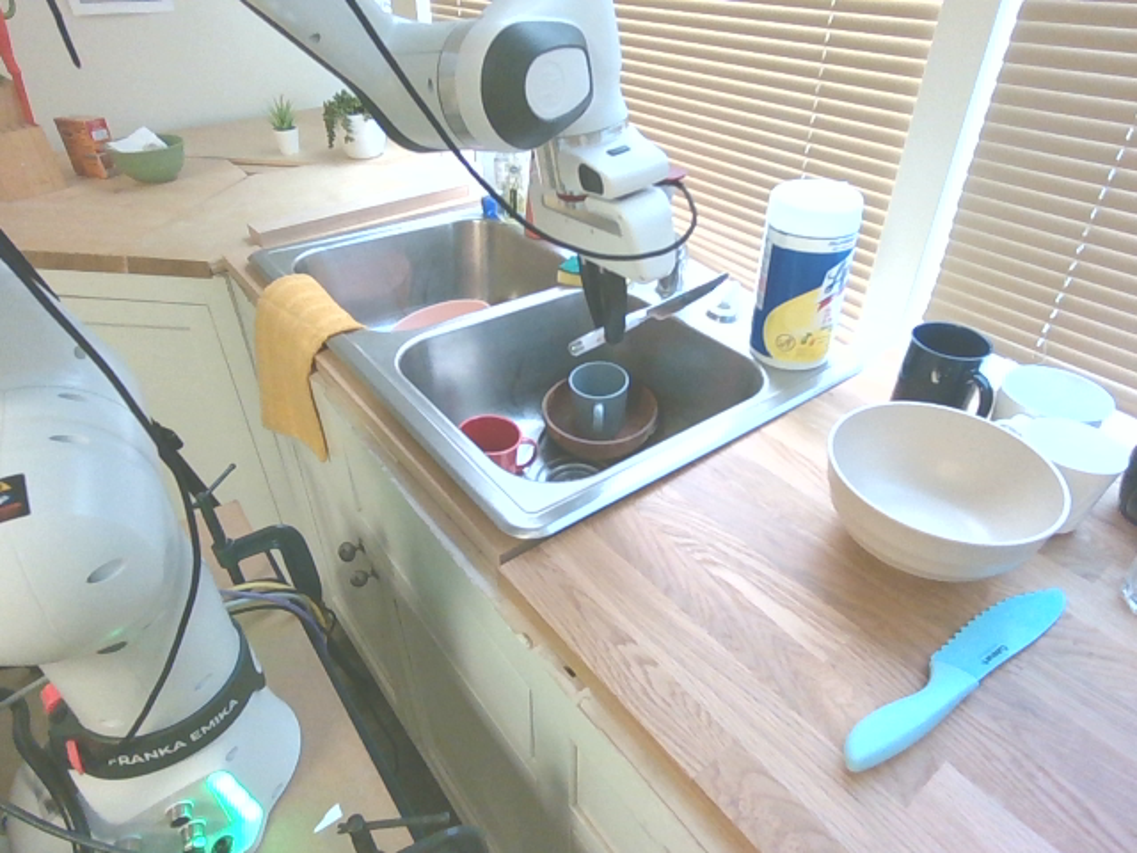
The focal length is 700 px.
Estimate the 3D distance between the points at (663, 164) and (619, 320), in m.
0.180
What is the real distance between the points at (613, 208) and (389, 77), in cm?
20.1
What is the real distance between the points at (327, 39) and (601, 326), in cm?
36.2
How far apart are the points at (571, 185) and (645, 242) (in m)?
0.084
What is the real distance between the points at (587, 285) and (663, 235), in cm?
13.7
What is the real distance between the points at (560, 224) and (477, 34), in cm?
22.2
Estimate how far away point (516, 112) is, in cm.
50.0
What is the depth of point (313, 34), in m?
0.483
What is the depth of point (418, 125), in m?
0.553
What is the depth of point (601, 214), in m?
0.629
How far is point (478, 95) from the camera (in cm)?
50.0
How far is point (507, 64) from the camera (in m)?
0.485
